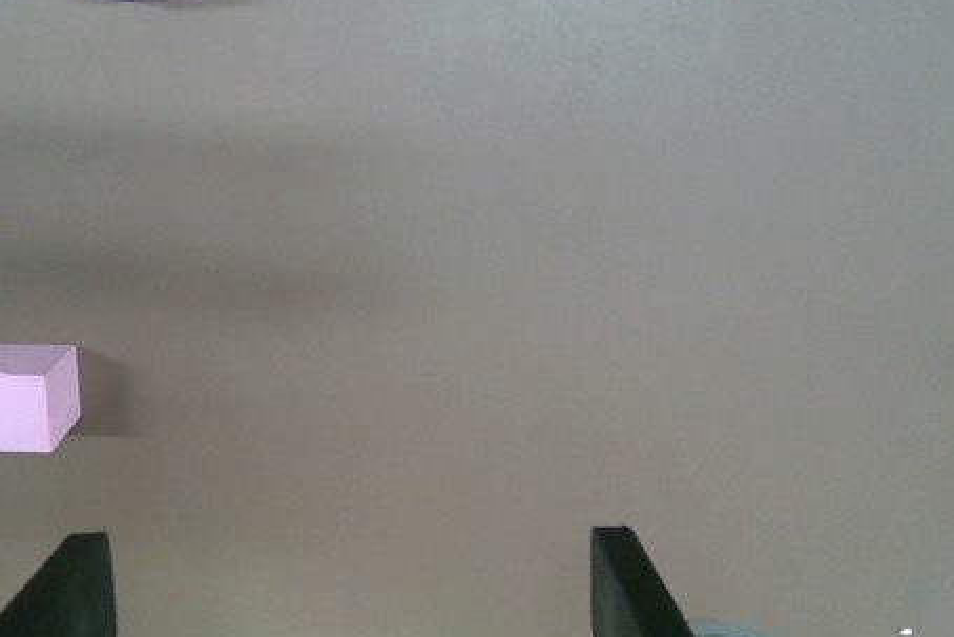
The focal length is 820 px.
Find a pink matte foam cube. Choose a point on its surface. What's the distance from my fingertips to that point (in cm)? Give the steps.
Where the fingertips would meet: at (355, 539), depth ≈ 16.4 cm
Pink matte foam cube: at (17, 392), depth ≈ 56.0 cm
Forward = object depth - fingertip depth = 56.0 - 16.4 = 39.6 cm
Right of the fingertips ≈ -26.0 cm
Down from the fingertips ≈ 4.3 cm
Straight-line distance = √(forward² + right² + down²) = √(39.6² + (-26.0)² + 4.3²) = 47.6 cm
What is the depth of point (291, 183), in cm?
58.8
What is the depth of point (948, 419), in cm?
62.8
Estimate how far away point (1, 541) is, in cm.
65.9
